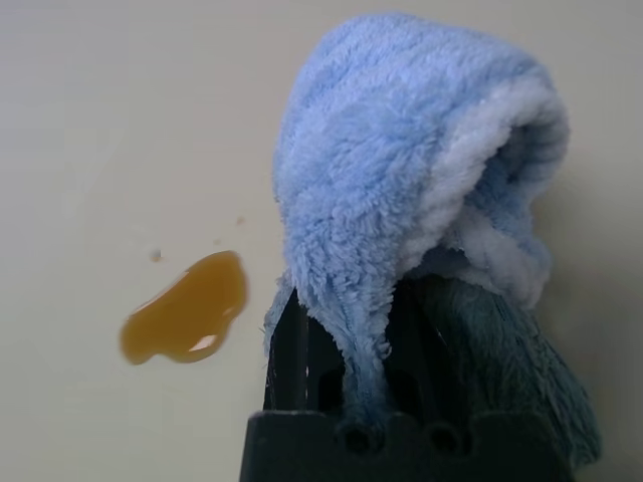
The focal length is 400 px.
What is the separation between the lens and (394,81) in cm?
7.6

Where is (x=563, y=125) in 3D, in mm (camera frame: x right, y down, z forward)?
(51, -24, 81)

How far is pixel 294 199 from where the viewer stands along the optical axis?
8.4cm

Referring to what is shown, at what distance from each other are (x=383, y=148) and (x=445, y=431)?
49 mm

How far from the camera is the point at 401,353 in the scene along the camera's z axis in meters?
0.079

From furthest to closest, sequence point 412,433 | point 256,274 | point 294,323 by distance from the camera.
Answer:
point 256,274 → point 294,323 → point 412,433

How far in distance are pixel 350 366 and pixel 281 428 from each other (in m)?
0.022

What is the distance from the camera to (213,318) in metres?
0.138

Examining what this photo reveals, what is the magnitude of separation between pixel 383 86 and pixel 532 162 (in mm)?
42

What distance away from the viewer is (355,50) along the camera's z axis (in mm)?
84

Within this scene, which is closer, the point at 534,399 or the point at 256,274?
the point at 534,399

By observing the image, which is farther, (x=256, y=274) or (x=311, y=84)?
(x=256, y=274)

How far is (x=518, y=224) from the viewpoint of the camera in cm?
9.7

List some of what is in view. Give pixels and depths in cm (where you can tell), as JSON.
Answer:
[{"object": "rag", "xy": [402, 191], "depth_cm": 7.3}, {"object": "water", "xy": [186, 309]}]

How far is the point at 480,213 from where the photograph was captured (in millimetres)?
92

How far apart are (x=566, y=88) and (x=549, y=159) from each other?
0.057 m

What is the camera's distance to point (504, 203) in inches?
3.74

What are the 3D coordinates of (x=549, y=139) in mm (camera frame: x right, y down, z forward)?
(50, -22, 85)
